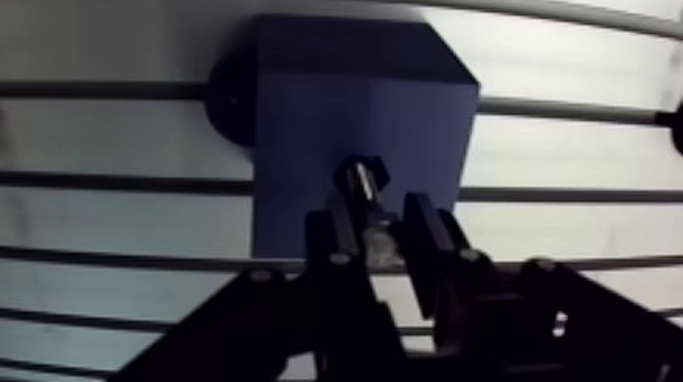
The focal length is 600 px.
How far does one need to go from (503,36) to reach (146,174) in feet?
0.59

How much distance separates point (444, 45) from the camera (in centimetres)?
22.5

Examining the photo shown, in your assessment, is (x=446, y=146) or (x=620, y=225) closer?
(x=446, y=146)

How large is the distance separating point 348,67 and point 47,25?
0.457ft

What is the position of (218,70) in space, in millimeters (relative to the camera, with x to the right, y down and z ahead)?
(-52, -51, 244)

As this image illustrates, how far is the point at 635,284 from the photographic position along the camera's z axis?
14.18 inches

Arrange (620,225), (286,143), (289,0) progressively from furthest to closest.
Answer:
(620,225) → (289,0) → (286,143)

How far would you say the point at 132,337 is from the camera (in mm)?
337

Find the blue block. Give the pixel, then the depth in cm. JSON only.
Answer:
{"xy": [357, 118], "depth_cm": 19.5}

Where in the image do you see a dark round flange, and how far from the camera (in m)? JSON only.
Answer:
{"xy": [230, 97], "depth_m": 0.246}

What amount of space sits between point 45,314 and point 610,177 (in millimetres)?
341

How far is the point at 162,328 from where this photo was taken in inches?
13.26

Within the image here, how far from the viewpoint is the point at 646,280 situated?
0.36 meters

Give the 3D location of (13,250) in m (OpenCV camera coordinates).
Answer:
(-0.184, 0.036, 0.299)

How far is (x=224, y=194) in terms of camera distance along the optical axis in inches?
11.39

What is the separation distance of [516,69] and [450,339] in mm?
169

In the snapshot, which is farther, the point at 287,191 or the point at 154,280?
the point at 154,280

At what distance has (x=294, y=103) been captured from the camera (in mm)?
190

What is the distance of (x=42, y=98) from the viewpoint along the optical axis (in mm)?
250
